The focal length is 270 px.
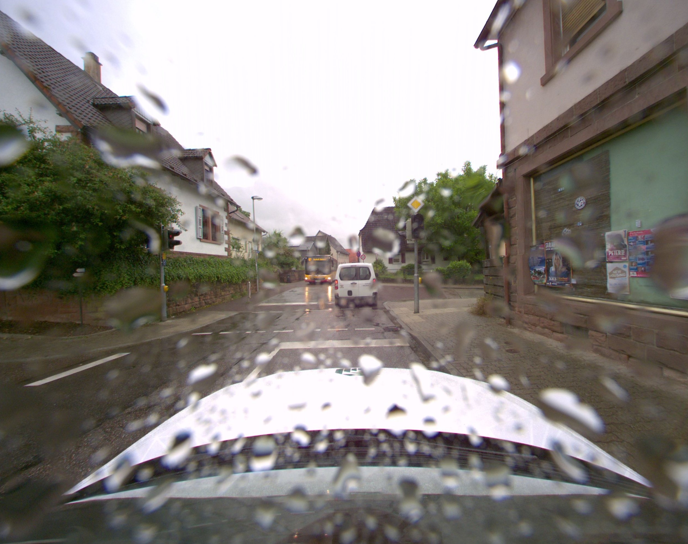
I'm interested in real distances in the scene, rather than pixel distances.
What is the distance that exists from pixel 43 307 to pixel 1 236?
3050 mm

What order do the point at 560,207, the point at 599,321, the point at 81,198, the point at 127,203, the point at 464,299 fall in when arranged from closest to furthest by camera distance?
the point at 599,321 < the point at 560,207 < the point at 81,198 < the point at 127,203 < the point at 464,299

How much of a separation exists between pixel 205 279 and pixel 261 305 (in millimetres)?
2660

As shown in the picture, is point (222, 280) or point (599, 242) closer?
point (599, 242)

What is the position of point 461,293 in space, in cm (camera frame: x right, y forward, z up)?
(693, 1543, -122)

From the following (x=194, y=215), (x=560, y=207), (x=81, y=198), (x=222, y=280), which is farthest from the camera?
(x=194, y=215)

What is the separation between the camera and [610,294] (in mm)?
3833

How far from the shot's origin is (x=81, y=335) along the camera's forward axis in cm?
682

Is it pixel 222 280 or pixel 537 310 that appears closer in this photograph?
pixel 537 310

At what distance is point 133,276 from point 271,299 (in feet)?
20.6

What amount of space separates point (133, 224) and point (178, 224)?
1129 mm

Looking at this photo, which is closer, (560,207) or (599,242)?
(599,242)

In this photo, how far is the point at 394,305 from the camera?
10.7 m

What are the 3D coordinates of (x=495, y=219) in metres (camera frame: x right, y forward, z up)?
(3.91, 6.71, 1.34)

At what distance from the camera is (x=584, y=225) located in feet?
13.4

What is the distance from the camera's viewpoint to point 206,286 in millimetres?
12228

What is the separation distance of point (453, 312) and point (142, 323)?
9512 mm

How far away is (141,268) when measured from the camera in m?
8.52

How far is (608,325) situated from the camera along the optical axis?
139 inches

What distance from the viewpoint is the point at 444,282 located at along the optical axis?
21418mm

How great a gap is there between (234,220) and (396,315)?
73.4ft

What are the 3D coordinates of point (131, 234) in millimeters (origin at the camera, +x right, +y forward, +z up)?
(-5901, 7630, 1035)

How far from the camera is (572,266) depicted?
4.39m
